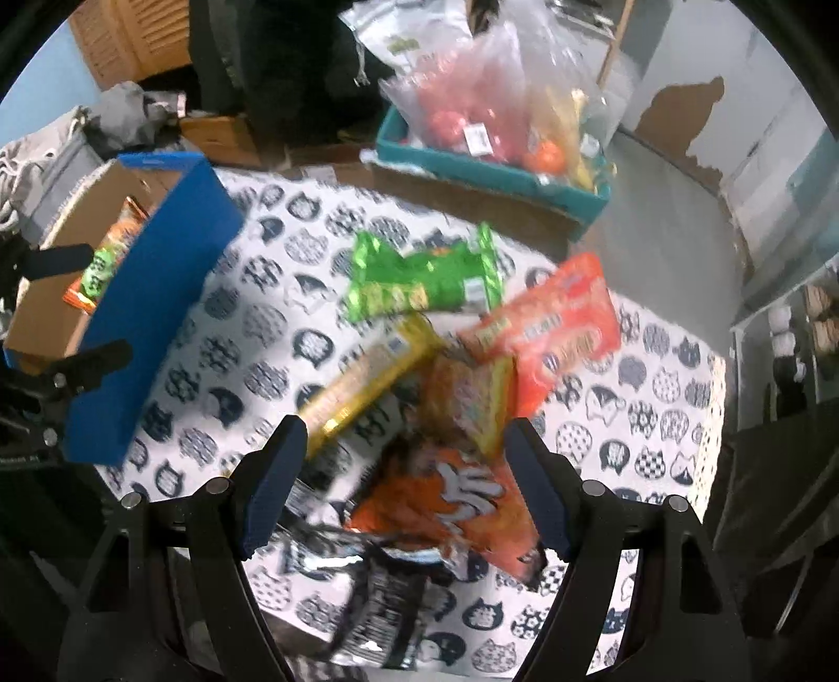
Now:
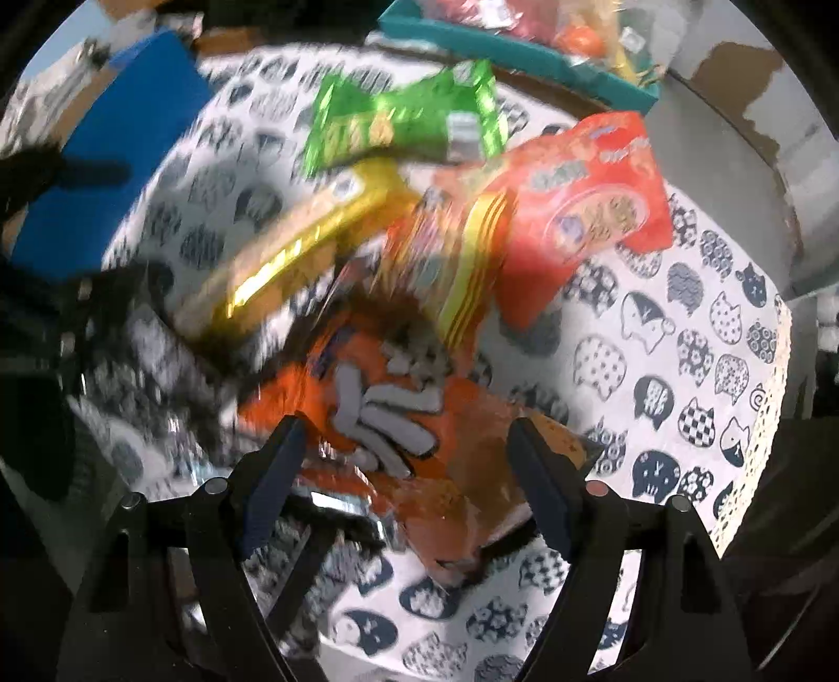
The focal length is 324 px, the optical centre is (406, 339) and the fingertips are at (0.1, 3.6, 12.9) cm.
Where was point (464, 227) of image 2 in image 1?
[491, 385]
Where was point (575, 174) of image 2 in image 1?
[553, 324]
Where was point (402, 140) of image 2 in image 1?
[433, 304]
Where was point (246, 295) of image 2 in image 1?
[332, 429]
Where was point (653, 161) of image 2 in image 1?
[606, 295]
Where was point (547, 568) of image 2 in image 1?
[558, 579]
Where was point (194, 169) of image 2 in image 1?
[243, 305]
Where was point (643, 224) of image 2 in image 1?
[598, 347]
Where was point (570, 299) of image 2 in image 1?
[551, 402]
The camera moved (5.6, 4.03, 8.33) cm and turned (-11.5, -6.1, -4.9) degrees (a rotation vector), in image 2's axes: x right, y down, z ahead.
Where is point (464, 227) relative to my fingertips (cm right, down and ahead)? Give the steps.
Match in image 1: (491, 385)
Lens distortion: too large to triangulate
Depth ≈ 12.7 cm
Right of the camera ≈ 2.4 cm
Down from the camera ≈ -4.6 cm
Offset = (right, down, depth) - fingertips = (2.4, -4.6, 12.7) - (0.1, 3.6, 12.9) = (2.3, -8.2, -0.2) cm
Is that point where the fingertips would close? no
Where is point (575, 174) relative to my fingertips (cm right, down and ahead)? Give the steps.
Match in image 1: (553, 324)
Lens distortion: too large to triangulate
Depth ≈ 14.0 cm
Right of the camera ≈ 9.0 cm
Down from the camera ≈ -8.8 cm
Offset = (right, down, depth) - fingertips = (9.0, -8.8, 14.0) - (0.1, 3.6, 12.9) = (8.9, -12.4, 1.1) cm
Is that point where the fingertips would close? no
